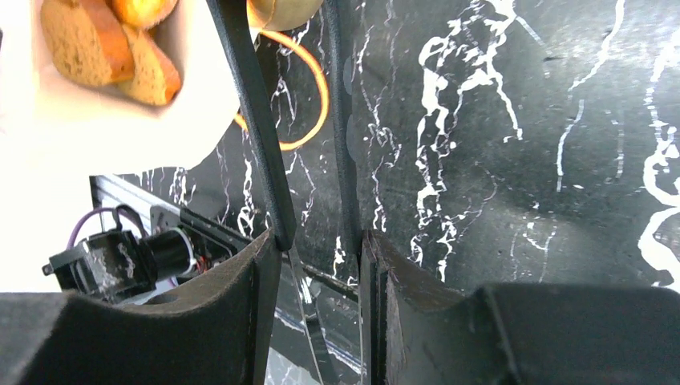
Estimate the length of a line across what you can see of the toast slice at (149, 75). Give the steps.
True size ≈ 5.7 cm
Endpoints: (147, 103), (153, 41)
Size in the image = sqrt((153 - 147)^2 + (103 - 41)^2) = 62 px
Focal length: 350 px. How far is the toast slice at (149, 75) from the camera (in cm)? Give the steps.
Depth = focal length * true size / size in the image = 350 * 5.7 / 62 = 32.2 cm
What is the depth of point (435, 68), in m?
0.240
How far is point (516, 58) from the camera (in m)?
0.210
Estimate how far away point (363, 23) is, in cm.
26.6
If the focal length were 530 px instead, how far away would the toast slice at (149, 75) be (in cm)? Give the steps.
Depth = focal length * true size / size in the image = 530 * 5.7 / 62 = 48.7 cm
